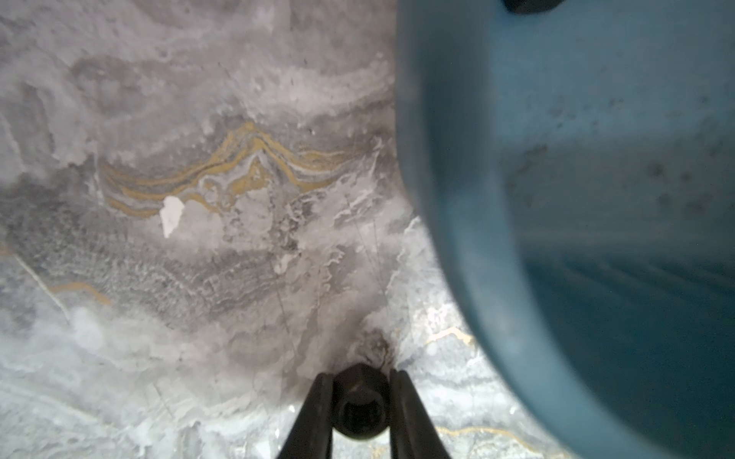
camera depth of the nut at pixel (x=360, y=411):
9.4 cm
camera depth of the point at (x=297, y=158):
8.1 cm
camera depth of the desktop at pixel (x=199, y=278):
8.7 cm
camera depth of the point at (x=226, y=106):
7.7 cm
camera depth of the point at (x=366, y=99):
7.9 cm
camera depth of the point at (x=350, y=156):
8.2 cm
